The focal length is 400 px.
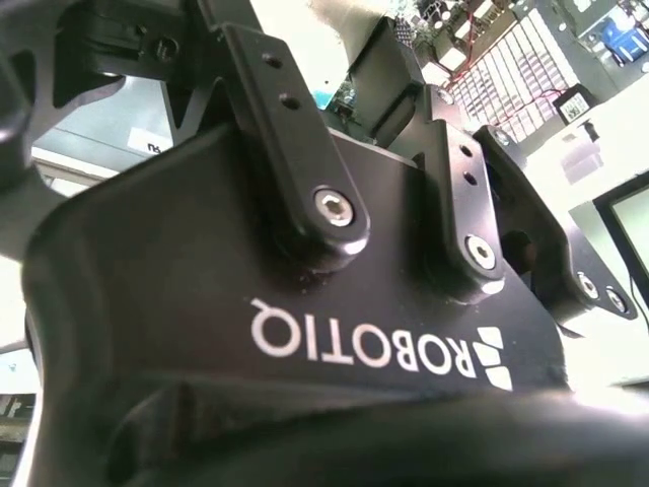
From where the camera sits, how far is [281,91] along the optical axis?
8.9cm

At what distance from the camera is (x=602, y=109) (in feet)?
0.67

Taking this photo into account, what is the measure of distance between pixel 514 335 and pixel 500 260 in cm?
1.7

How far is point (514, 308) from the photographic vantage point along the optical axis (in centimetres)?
9.6

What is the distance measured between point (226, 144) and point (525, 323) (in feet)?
0.26

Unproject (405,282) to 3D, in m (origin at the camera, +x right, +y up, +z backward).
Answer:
(0.017, -0.008, -0.084)

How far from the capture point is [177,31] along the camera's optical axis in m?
0.11

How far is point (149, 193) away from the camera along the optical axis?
0.07 metres

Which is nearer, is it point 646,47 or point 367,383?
point 367,383

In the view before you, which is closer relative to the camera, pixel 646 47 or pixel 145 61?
pixel 145 61

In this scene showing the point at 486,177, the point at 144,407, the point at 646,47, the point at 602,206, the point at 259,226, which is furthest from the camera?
the point at 602,206

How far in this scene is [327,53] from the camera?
0.470 ft

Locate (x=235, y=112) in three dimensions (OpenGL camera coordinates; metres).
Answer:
(-0.019, 0.029, -0.089)

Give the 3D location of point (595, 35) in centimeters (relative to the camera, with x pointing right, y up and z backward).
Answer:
(14.8, 11.1, -21.4)

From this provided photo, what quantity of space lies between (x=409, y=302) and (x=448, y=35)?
29.3 cm

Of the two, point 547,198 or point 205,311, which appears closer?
point 205,311

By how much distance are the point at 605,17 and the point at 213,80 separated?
0.22 metres

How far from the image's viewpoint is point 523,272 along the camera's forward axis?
0.12 m

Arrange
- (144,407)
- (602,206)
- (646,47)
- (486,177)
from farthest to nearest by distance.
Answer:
(602,206) > (646,47) > (486,177) > (144,407)

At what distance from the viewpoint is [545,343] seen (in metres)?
0.09

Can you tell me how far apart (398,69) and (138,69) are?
8.8 centimetres

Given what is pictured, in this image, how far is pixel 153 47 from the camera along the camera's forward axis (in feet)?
0.37

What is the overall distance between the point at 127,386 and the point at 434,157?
9.1 cm
